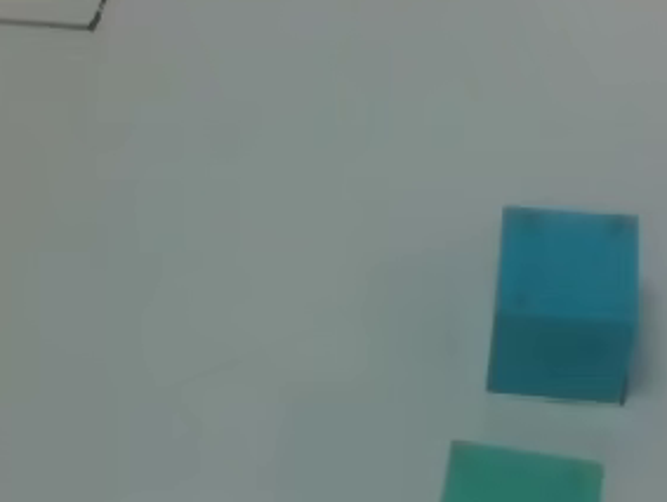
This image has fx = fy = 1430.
Q: i need the depth for the point at 116,20
I need it in cm.
A: 55.4 centimetres
Q: What's the distance from my viewpoint to the point at 489,64? I need it in cm.
A: 53.5 centimetres
Q: How far back from the lens is the point at 12,166? I need it in cm.
A: 50.1 centimetres
Q: Does the gap between the lens and the point at 345,281 exceed 20 centimetres?
A: yep
Q: What's the camera's distance to the point at 599,100? I need it in cm.
A: 52.2 centimetres
